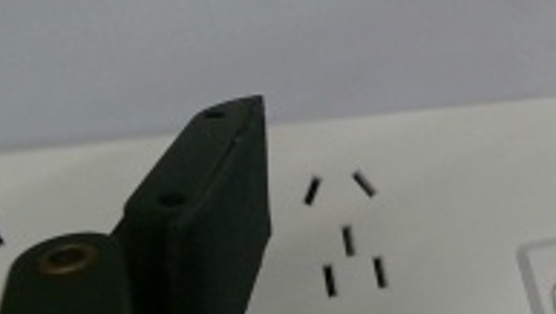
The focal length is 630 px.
(1) Give the depth of the white power strip at pixel (410, 269) relative to the camera.
Solution: The depth is 155 millimetres.
(2) Of the two, the spot at (381, 33) and the spot at (1, 275), which one is farther back?
Solution: The spot at (381, 33).
(3) How far back from the lens is the spot at (436, 38)?
Solution: 208 millimetres from the camera.
(4) From where the camera is, is the spot at (208, 312) the more distant one compared to the spot at (398, 36)? True or false?
Solution: false
(5) Compute the depth of the spot at (4, 56) in camera coordinates.
Solution: It's 197 millimetres away.
